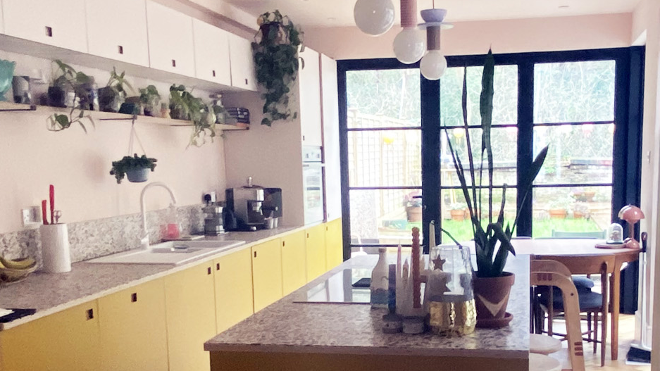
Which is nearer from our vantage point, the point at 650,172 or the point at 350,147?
the point at 650,172

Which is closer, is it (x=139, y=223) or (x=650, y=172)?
(x=139, y=223)

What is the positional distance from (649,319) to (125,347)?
3603mm

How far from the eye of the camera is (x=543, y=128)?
242 inches

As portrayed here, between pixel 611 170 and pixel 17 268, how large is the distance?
4.85m

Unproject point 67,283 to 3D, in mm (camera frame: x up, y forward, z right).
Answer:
(-434, 3119, -1131)

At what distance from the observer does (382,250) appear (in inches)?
96.2

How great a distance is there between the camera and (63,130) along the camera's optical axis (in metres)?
3.77

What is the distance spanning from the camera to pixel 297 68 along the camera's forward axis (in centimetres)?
553

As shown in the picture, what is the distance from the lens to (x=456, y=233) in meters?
6.19

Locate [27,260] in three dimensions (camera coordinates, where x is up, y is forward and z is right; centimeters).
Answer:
(-34, 317, -132)

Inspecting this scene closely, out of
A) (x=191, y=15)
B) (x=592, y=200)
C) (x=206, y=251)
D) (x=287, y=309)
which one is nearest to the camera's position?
(x=287, y=309)

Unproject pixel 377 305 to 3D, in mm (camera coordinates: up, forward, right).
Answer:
(-409, 2352, 163)

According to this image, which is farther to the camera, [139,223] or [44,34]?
[139,223]

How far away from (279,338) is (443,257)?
3.03 feet

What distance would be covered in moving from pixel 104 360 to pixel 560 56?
185 inches

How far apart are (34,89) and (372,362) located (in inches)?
92.2

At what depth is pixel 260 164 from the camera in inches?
221

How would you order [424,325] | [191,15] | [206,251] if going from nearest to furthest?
[424,325] → [206,251] → [191,15]

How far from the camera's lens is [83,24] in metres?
3.51

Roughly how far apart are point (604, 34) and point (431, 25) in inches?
120

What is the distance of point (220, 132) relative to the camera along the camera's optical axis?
5.60 meters

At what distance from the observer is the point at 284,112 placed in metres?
5.52
